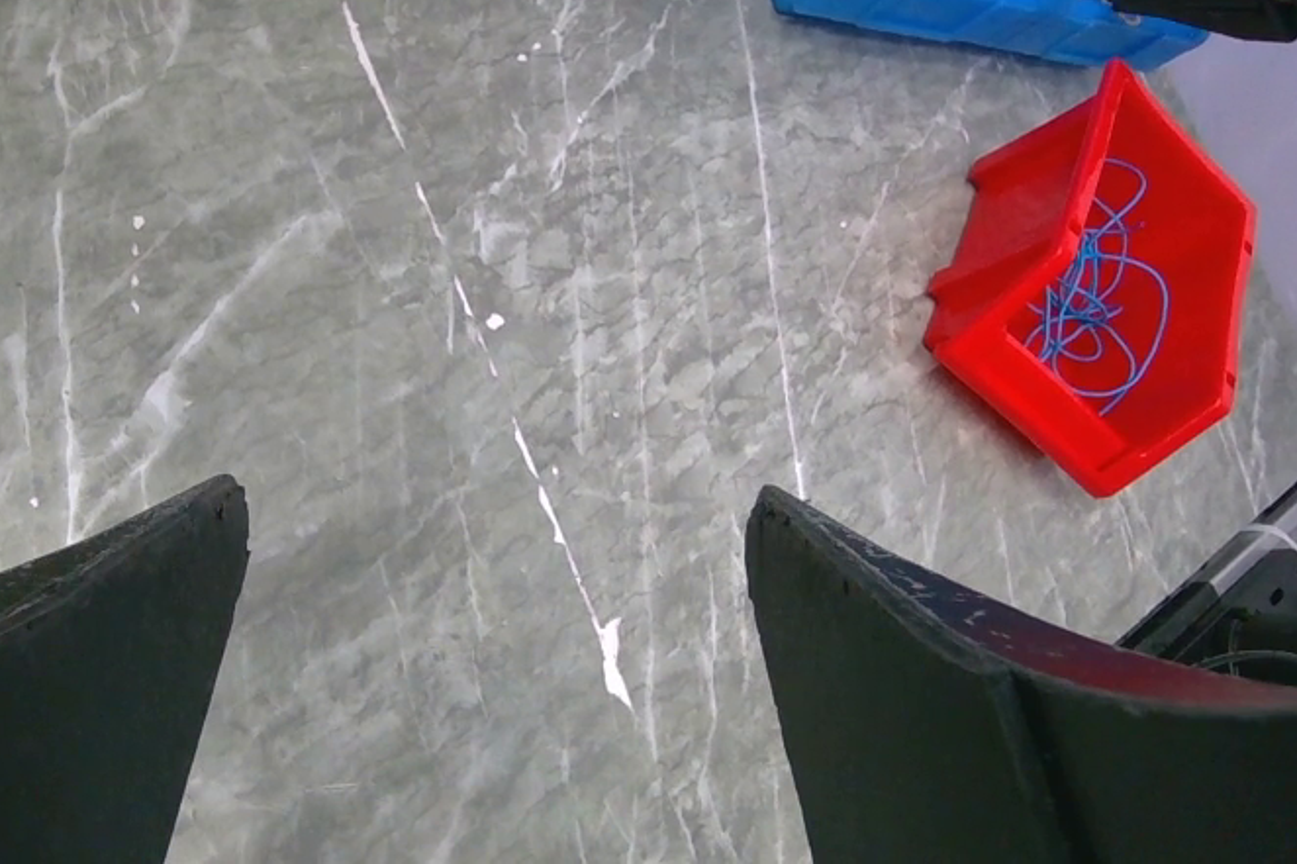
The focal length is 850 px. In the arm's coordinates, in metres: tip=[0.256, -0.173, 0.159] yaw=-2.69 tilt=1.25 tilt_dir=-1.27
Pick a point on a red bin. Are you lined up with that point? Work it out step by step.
Red bin: pixel (1154, 433)
Spot straight below the gripper: (322, 581)
Offset right in the picture ≈ 0.372 m
Offset up in the picture ≈ 0.084 m
Picture right, in the arm's axes = (cos(yaw), sin(yaw)) = (cos(-2.69), sin(-2.69)) = (-0.900, -0.436)
Picture up, in the arm's axes = (-sin(yaw), cos(yaw)) = (0.436, -0.900)
Move = offset right * picture right + offset up * picture up = 0.372 * (-0.900, -0.436) + 0.084 * (0.436, -0.900) = (-0.298, -0.238) m
New position = tip + move = (0.256, -0.173) + (-0.298, -0.238) = (-0.042, -0.411) m
Distance to move = sqrt((-0.298)^2 + (-0.238)^2) = 0.381 m
Lined up (within 0.02 m)? 0.381 >= 0.02, so no
